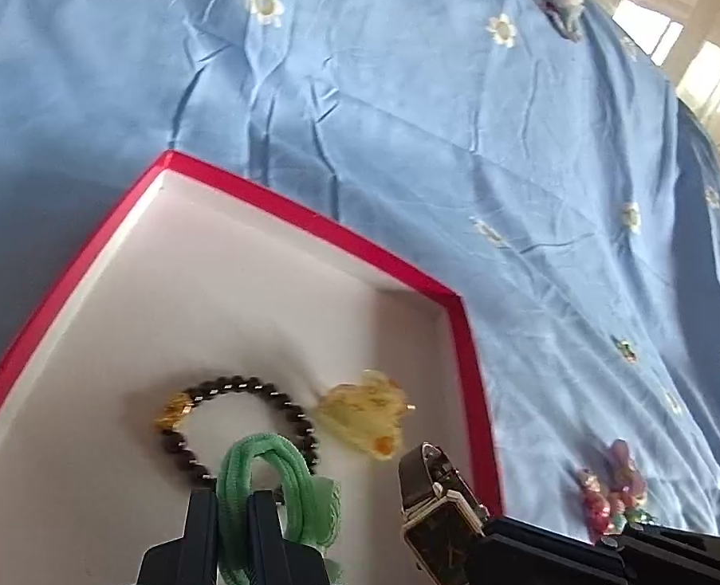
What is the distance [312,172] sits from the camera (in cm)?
41.1

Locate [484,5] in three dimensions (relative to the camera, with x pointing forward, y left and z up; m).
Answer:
(0.546, -0.183, 0.370)

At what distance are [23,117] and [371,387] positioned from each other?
12.84 inches

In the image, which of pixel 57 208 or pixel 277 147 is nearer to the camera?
pixel 57 208

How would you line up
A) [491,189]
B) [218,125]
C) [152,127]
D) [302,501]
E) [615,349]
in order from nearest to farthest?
[302,501] → [152,127] → [218,125] → [615,349] → [491,189]

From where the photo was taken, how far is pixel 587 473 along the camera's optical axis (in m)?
0.310

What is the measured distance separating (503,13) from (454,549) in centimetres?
63.9

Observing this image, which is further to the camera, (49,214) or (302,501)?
(49,214)

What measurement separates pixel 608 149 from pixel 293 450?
72.0 cm

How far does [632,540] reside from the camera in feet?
0.484

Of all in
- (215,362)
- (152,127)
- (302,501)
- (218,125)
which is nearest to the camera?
(302,501)

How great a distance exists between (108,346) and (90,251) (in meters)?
0.041

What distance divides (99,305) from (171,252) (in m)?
0.059

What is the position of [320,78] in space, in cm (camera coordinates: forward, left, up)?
(47.5, 2.8, 22.1)

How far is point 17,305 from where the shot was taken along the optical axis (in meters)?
0.182

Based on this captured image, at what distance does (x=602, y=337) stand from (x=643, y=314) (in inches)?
10.26

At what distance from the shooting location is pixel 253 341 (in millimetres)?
232

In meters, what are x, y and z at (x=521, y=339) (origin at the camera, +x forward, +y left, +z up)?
(0.398, -0.137, -0.034)

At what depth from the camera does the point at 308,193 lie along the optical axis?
39.8cm

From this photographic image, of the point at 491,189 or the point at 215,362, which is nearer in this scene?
the point at 215,362

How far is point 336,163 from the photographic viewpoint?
17.54 inches

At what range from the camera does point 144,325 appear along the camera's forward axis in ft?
0.659

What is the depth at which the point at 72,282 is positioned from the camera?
0.553ft
